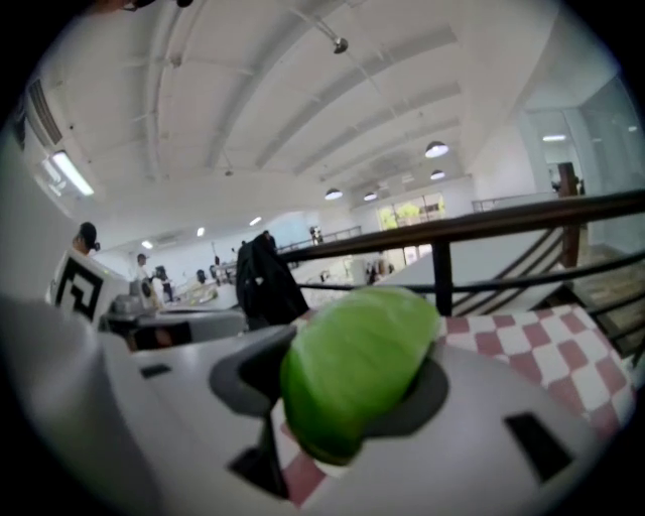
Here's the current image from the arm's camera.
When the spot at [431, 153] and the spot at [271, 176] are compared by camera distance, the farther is the spot at [271, 176].
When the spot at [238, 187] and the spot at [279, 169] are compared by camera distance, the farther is the spot at [279, 169].
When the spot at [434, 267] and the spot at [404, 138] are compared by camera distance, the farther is the spot at [404, 138].
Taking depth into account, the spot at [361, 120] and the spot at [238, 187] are 371 cm apart.
